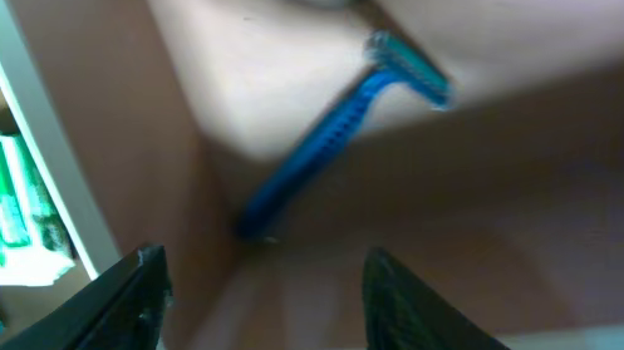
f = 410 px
(1) My fingers vs the blue plastic razor at (320, 151): how far apart, left to right? Round it.
Solution: 0.03 meters to the right.
(2) The blue plastic razor at (320, 151) — how far ahead of the fingertips along the approach axis? Round it.
Solution: 0.09 meters.
